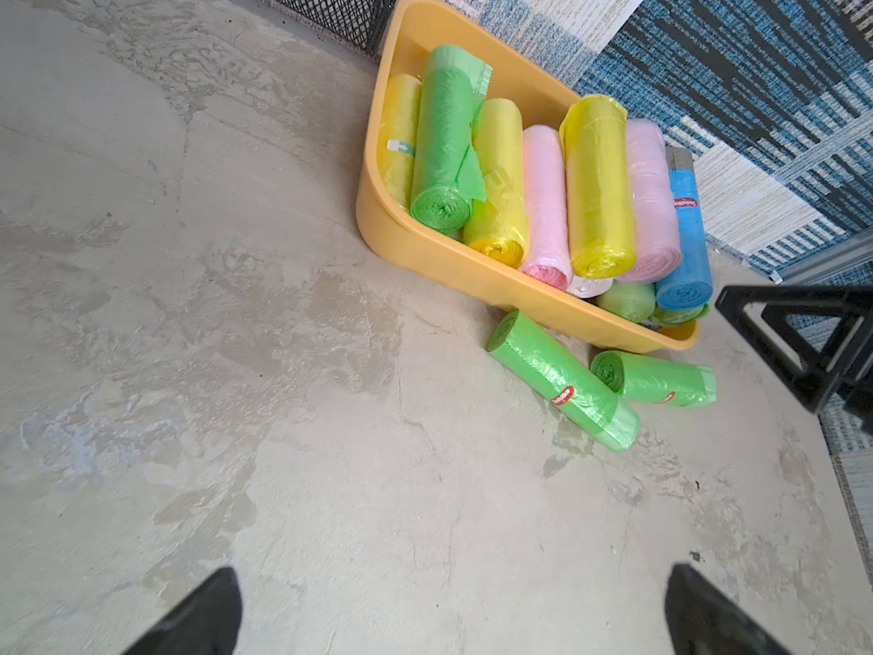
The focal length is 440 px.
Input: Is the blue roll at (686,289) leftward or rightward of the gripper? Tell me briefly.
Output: Going by the photo, right.
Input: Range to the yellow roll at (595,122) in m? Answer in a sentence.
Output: The depth is 0.343 meters.
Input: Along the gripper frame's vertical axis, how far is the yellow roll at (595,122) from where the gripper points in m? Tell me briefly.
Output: Around 0.074 meters up, I think.
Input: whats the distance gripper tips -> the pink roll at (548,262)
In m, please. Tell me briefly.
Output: About 0.246 meters.
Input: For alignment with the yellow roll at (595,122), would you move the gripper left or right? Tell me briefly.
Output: Right.
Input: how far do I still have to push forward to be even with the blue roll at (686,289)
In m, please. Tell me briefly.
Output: Something like 0.279 meters.
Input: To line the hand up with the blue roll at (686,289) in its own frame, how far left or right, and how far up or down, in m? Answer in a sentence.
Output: Move the gripper 0.193 meters right and 0.044 meters down.
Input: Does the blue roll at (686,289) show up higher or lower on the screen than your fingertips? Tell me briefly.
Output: The blue roll at (686,289) is higher in the camera image.
